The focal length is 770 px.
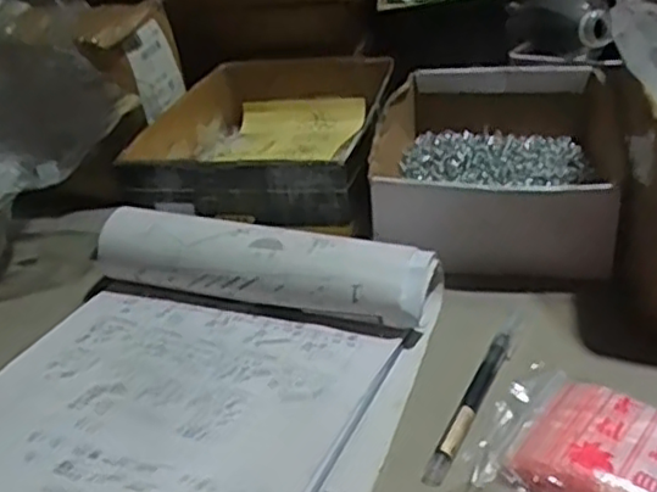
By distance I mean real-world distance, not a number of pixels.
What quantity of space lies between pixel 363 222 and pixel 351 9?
303mm

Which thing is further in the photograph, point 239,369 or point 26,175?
point 26,175

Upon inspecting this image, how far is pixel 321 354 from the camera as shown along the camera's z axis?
435 mm

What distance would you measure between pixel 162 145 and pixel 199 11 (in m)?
0.178

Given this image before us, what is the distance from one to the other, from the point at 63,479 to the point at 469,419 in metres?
0.206

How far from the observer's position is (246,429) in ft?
1.289

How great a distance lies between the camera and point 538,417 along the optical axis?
0.374m

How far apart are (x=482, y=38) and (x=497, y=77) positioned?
0.086 meters

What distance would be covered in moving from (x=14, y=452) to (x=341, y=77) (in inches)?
18.15

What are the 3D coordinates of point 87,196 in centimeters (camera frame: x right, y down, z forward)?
(-21.2, -4.3, 66.8)

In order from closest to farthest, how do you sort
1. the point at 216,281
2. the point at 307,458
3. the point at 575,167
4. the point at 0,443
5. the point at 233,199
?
the point at 307,458 < the point at 0,443 < the point at 216,281 < the point at 233,199 < the point at 575,167

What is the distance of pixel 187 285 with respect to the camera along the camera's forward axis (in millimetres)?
493

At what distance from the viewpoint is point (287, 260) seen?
46.9 cm

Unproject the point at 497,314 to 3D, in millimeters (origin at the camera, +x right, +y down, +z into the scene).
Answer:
(103, 42, 469)

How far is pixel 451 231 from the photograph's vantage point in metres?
0.568

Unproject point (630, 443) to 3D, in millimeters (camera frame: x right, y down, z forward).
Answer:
(136, 89, 347)

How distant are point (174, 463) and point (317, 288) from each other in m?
0.132

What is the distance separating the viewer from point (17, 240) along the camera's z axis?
25.78 inches

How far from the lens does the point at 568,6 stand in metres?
0.694

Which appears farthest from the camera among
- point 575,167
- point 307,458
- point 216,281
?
point 575,167

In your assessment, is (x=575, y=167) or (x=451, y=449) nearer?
(x=451, y=449)

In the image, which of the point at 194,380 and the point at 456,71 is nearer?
the point at 194,380

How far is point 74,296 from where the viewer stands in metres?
0.547
